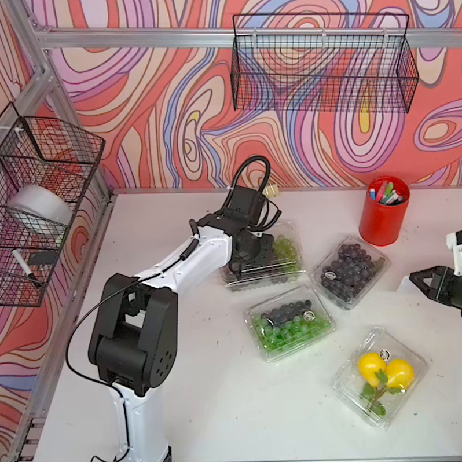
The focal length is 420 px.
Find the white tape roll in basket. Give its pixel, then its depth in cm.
(43, 202), 75.4 cm
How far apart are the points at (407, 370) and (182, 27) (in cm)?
85.6
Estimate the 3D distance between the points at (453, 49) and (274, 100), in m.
0.43
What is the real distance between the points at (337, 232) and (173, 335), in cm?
65.6
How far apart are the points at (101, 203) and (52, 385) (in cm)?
54.3
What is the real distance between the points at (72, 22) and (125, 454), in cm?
84.4
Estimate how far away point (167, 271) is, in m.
0.56
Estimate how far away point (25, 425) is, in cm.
86.8
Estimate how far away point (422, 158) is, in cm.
119.1
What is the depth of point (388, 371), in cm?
84.5
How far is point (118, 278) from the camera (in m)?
0.53
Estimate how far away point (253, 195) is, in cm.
78.0
